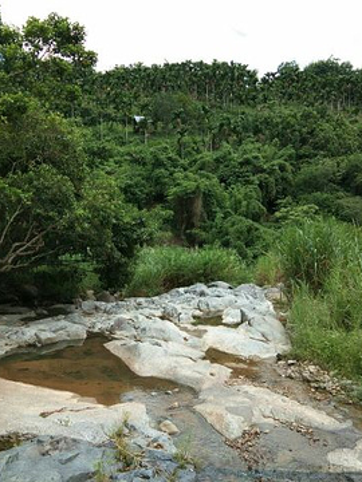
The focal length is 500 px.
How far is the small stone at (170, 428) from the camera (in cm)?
460.2
